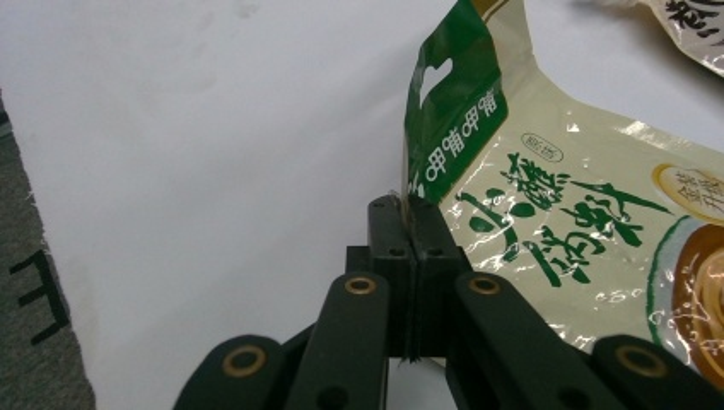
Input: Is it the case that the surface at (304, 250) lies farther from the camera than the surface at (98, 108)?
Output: Nope
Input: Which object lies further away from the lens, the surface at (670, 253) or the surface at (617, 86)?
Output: The surface at (617, 86)
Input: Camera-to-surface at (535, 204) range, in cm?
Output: ~12.0cm
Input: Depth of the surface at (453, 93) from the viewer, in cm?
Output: ~12.2cm
